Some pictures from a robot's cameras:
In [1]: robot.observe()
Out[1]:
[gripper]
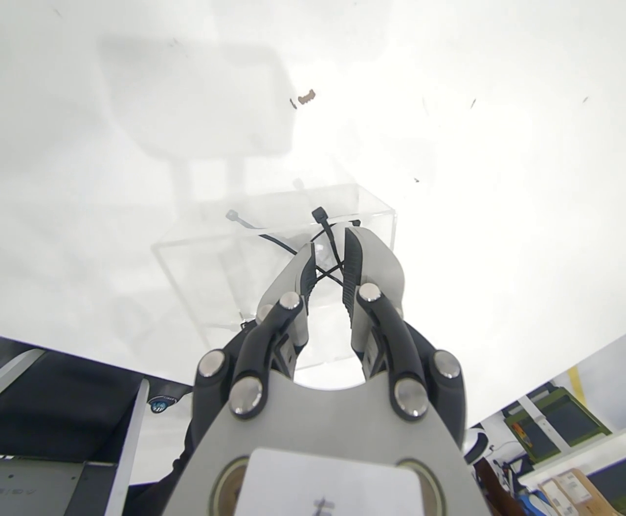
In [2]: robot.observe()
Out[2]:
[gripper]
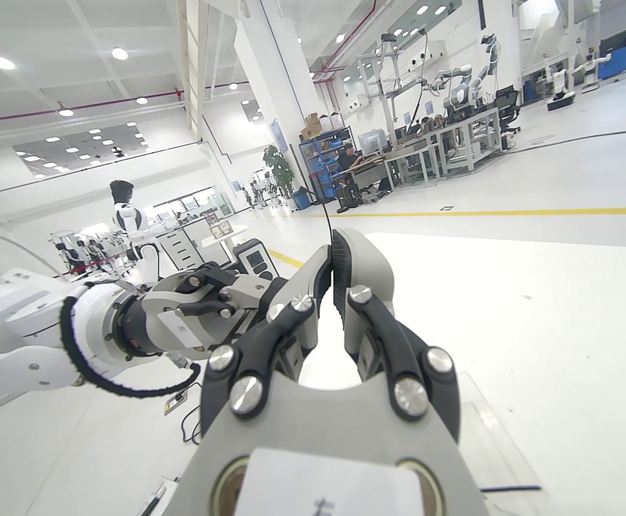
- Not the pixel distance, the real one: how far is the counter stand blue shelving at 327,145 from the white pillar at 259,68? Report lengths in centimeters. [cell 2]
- 178.4 cm.
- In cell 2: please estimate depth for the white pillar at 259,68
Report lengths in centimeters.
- 401.2 cm.
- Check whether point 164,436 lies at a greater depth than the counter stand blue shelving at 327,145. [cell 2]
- No.
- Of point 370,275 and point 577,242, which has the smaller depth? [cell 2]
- Point 370,275.
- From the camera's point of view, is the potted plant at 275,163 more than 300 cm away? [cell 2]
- Yes.
